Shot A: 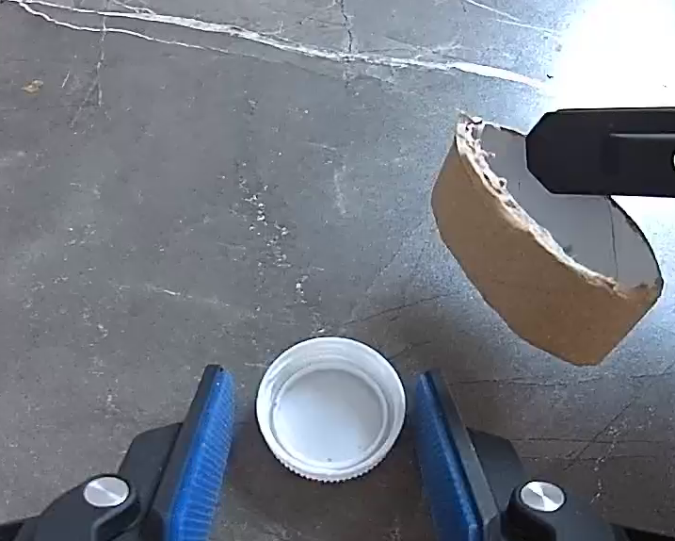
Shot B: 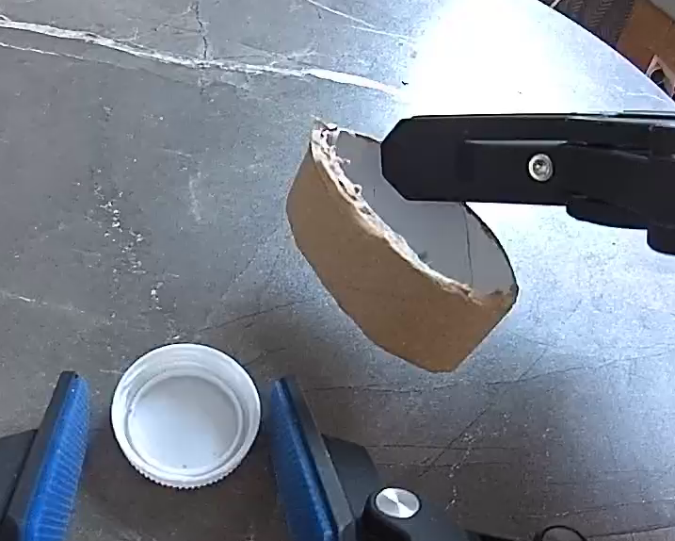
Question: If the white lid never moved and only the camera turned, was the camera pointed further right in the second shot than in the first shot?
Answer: Yes

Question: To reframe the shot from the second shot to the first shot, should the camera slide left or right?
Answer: Left

